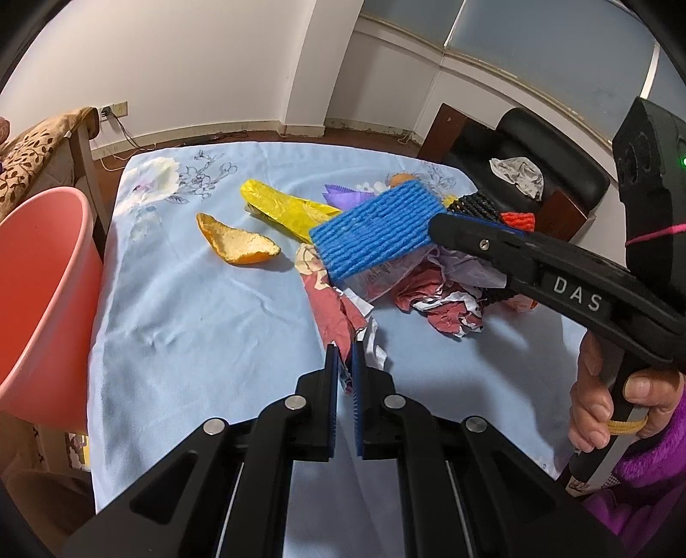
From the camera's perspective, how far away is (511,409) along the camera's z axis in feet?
0.557

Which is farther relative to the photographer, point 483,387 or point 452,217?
point 483,387

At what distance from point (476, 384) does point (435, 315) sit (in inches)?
2.63

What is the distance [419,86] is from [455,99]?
33.2 cm

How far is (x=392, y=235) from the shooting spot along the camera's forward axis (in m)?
0.155

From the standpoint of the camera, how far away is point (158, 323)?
13.9 centimetres

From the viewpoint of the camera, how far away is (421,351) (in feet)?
0.612

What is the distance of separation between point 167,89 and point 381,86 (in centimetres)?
152.5

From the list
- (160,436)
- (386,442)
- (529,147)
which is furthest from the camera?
(529,147)

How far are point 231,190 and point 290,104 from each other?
1.466 m

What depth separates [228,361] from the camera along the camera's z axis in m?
0.143

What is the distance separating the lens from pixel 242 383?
0.138 meters

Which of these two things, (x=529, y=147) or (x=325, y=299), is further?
(x=529, y=147)

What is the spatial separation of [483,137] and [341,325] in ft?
4.821

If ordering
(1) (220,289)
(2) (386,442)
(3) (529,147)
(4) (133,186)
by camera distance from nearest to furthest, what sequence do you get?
(2) (386,442) → (1) (220,289) → (4) (133,186) → (3) (529,147)

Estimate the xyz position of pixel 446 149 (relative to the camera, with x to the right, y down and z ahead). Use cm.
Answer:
(51.7, -67.1, 112.9)

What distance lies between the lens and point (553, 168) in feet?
3.419

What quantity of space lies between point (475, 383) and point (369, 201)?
0.522 feet

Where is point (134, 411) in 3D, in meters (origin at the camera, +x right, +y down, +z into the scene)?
(-0.118, 0.072, 0.100)

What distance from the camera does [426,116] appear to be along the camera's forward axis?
195.1cm

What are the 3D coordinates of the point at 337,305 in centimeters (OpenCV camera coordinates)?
(-0.3, 1.1, 13.4)

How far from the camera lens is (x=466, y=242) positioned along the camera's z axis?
123 mm
